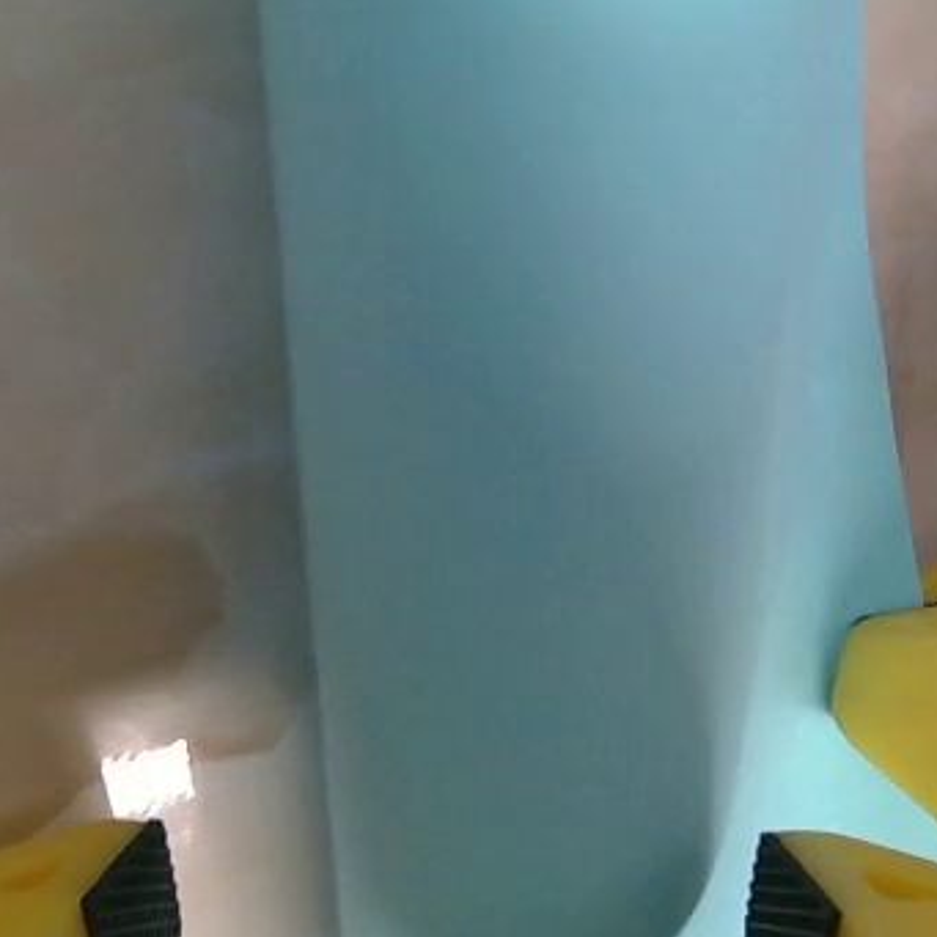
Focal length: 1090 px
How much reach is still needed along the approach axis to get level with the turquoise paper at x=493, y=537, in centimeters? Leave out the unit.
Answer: 1.3
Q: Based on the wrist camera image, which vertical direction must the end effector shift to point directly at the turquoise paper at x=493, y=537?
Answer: up
